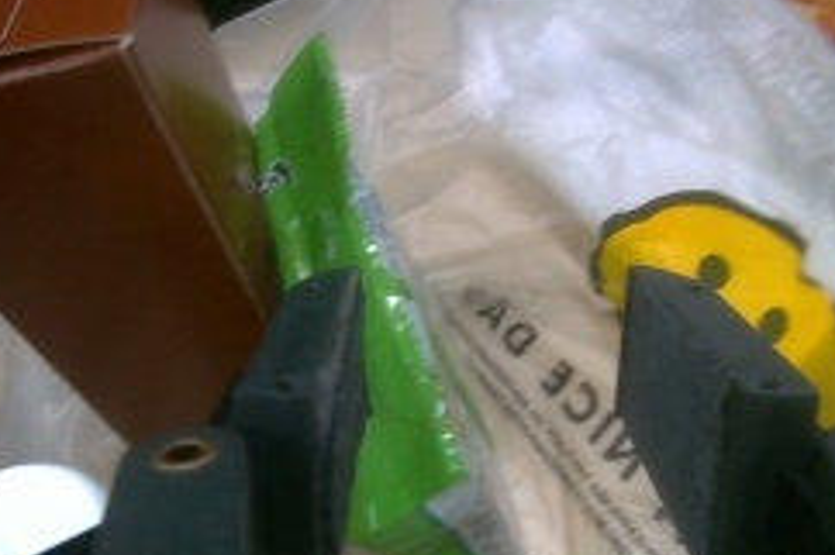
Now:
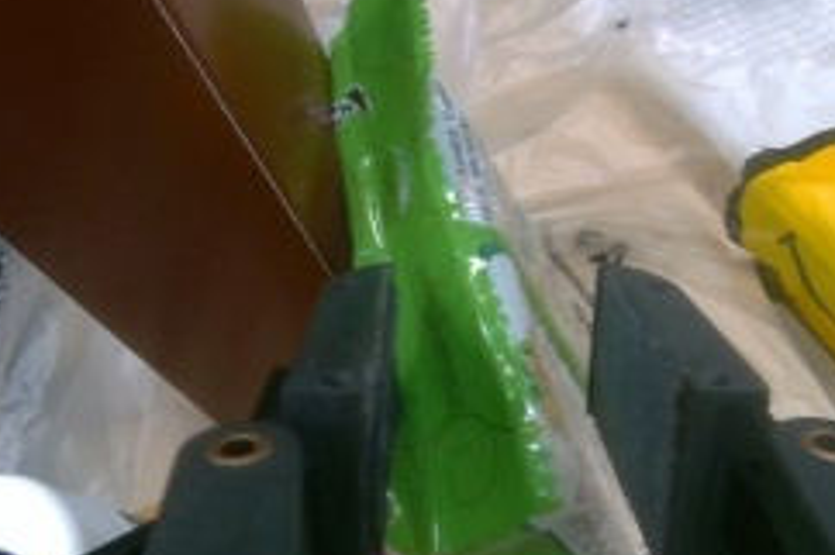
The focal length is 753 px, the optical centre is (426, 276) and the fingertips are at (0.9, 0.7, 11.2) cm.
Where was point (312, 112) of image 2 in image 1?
[244, 181]
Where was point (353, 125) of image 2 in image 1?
[280, 193]
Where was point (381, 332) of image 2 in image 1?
[343, 336]
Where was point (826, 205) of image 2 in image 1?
[667, 258]
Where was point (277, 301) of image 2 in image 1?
[197, 357]
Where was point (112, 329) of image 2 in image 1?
[58, 370]
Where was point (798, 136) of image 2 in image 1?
[639, 202]
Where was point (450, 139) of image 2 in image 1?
[363, 206]
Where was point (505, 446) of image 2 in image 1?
[418, 448]
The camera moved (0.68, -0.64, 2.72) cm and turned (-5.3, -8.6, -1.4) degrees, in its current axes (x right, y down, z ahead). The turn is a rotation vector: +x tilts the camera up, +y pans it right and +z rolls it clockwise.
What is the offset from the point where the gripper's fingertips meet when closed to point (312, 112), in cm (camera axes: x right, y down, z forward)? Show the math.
In image 1: (244, 181)
Lens distortion: small
With the camera's turn undone = (244, 181) rotated by (5.3, 8.6, 1.4) degrees = (362, 109)
Shift in x = 362 - 312 = 50 px
Pixels from centre = 362 - 426 = -64 px
Depth = (focal length × move right - pixels from centre × move ahead) / shift = (753 × 0.68 - (-64) × 2.72) / 50 = (512.04 - (-174.08)) / 50 = 686.12 / 50 = 13.7 cm
Right of the camera = (x - centre x) × depth / focal length = (312 - 426) × 13.7 / 753 = -2.1 cm
Down from the camera = (y - centre y) × depth / focal length = (112 - 276) × 13.7 / 753 = -3.0 cm
From the fingertips = (right, down, depth) - fingertips = (-2.1, -3.0, 13.7) - (0.9, 0.7, 11.2) = (-3.0, -3.7, 2.5) cm
Would closing now pinch that exact spot? no
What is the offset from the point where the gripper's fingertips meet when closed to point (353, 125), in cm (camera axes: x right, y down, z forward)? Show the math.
In image 1: (280, 193)
Lens distortion: small
With the camera's turn undone = (280, 193) rotated by (5.3, 8.6, 1.4) degrees = (396, 121)
Shift in x = 396 - 353 = 43 px
Pixels from centre = 396 - 426 = -30 px
Depth = (focal length × move right - pixels from centre × move ahead) / shift = (753 × 0.68 - (-30) × 2.72) / 43 = (512.04 - (-81.6)) / 43 = 593.64 / 43 = 13.8 cm
Right of the camera = (x - centre x) × depth / focal length = (353 - 426) × 13.8 / 753 = -1.3 cm
Down from the camera = (y - centre y) × depth / focal length = (125 - 276) × 13.8 / 753 = -2.8 cm
From the fingertips = (right, down, depth) - fingertips = (-1.3, -2.8, 13.8) - (0.9, 0.7, 11.2) = (-2.2, -3.5, 2.6) cm
Would closing now pinch that exact spot? no
